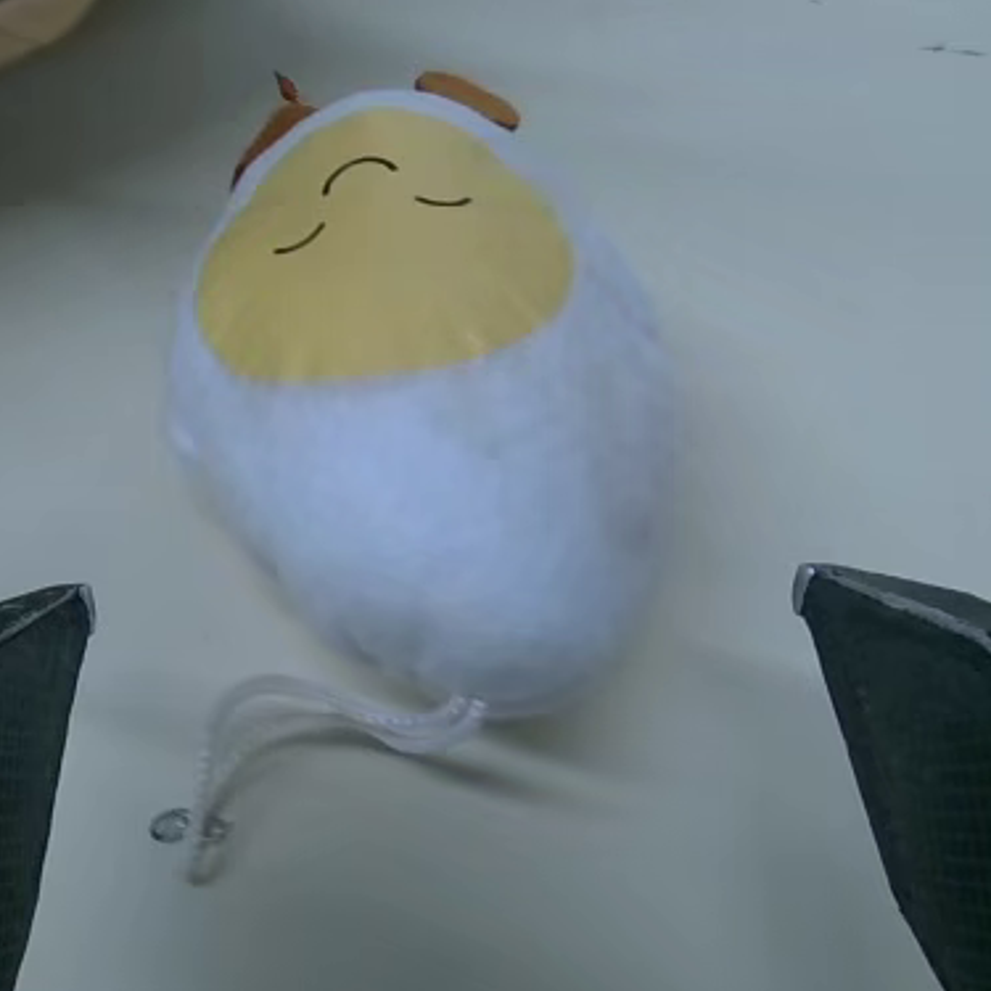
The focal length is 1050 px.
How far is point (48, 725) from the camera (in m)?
0.092
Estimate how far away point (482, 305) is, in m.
0.120
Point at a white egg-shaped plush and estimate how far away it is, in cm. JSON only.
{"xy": [416, 395], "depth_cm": 11.5}
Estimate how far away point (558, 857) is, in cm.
12.1
